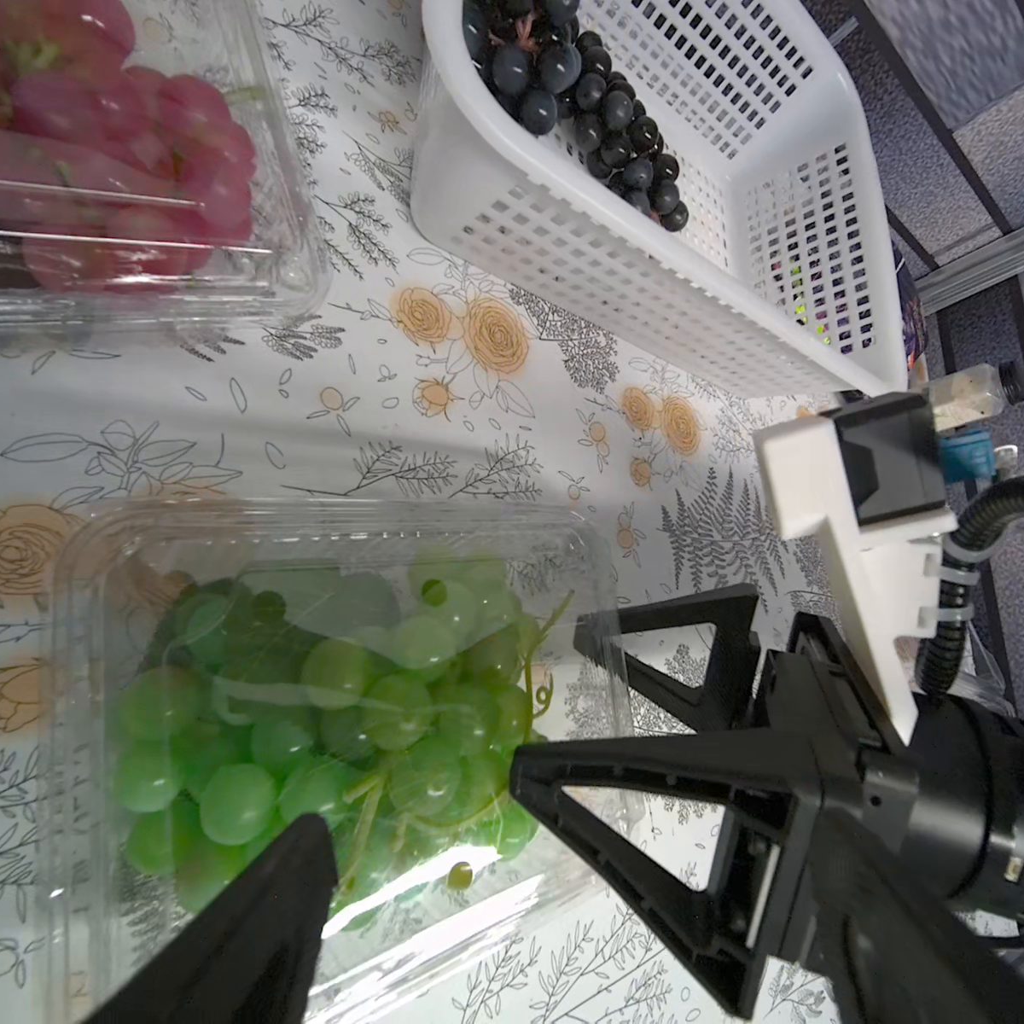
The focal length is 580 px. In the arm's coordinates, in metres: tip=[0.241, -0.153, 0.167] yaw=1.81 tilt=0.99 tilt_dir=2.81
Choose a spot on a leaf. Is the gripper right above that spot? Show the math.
Leaf: pixel (46, 445)
Going straight down, the gripper lands at: (366, 785)
Gap right in the picture ≈ -0.087 m
Gap up in the picture ≈ 0.093 m
Picture right, in the arm's axes = (cos(yaw), sin(yaw)) = (cos(1.81), sin(1.81)) = (-0.237, 0.972)
Picture up, in the arm's axes = (-sin(yaw), cos(yaw)) = (-0.972, -0.237)
Move = gap right × picture right + gap up × picture up = -0.087 × (-0.237, 0.972) + 0.093 × (-0.972, -0.237) = (-0.070, -0.107) m
Target = tip + move = (0.241, -0.153) + (-0.070, -0.107) = (0.171, -0.260) m
Length of the move = √((-0.070)² + (-0.107)²) = 0.128 m
Lined up (within 0.02 m)? 0.128 ≥ 0.02, so no
